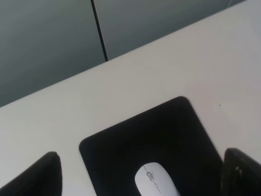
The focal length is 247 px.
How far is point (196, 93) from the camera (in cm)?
51.0
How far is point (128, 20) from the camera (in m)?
0.658
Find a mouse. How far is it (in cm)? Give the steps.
Location: (157, 183)
Endpoints: (134, 178), (171, 178)
Size in pixels = 171 - 134 = 37 px
Actual size ≈ 6.6 cm
Distance = focal length · actual size / size in pixels = 247 · 6.6 / 37 = 44.1 cm
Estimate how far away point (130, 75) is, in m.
0.527
